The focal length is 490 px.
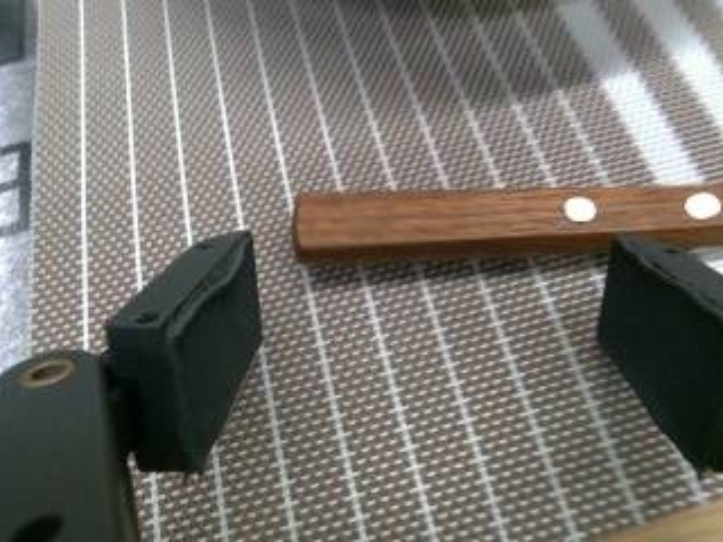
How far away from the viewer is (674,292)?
0.071 metres

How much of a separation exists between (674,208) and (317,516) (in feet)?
0.325

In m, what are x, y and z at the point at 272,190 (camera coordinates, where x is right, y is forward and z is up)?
(-0.022, 0.125, 0.020)

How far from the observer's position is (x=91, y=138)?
0.451ft

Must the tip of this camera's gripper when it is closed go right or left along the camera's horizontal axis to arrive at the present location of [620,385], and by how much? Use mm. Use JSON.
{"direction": "right", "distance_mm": 35}

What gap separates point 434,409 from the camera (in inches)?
3.94

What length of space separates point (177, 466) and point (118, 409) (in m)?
0.012

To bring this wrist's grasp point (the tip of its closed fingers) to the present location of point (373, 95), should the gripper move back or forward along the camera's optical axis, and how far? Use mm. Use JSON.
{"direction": "forward", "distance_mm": 24}

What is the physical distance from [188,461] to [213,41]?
4.85 inches

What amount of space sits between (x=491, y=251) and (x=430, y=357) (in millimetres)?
27

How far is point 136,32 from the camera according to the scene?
0.500 ft

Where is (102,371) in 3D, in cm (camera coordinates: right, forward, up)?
(-3.5, 6.9, -1.4)

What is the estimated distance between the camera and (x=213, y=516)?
0.097 meters

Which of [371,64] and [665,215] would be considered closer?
[665,215]

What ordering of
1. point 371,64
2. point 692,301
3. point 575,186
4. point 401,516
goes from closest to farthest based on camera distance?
point 692,301, point 401,516, point 575,186, point 371,64

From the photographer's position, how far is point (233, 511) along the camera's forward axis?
9.7 cm

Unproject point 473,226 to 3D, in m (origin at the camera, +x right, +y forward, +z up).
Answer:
(0.025, 0.107, 0.010)

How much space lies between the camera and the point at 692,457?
0.068 meters

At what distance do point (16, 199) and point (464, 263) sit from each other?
1.028m

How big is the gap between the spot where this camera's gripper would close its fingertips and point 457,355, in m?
0.017

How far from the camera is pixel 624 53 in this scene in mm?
132

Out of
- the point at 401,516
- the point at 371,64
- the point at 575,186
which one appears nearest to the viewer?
the point at 401,516

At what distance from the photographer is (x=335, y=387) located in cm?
10.4

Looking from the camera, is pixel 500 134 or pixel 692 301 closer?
pixel 692 301

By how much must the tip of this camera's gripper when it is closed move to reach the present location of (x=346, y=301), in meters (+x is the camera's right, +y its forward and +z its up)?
(-0.022, 0.001, -0.005)

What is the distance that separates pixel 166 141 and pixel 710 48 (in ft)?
0.501

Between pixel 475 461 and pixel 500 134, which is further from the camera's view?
pixel 500 134
